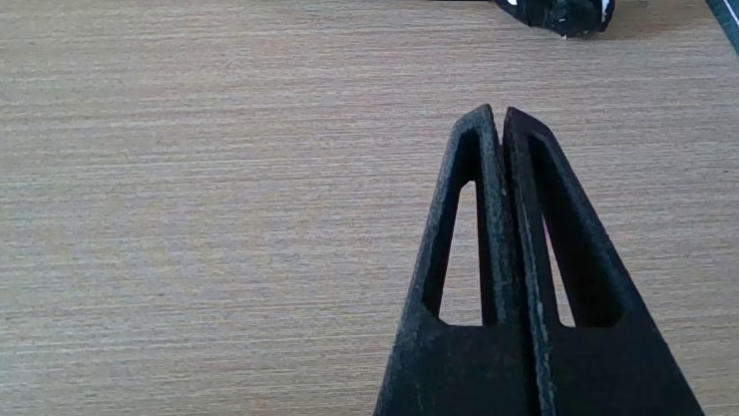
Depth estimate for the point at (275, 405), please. It's about 21.6 cm away.
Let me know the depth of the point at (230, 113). Depth: 25.2 cm.
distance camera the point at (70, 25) Around 26.9 cm.
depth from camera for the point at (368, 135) Roughly 24.7 cm from the viewpoint.
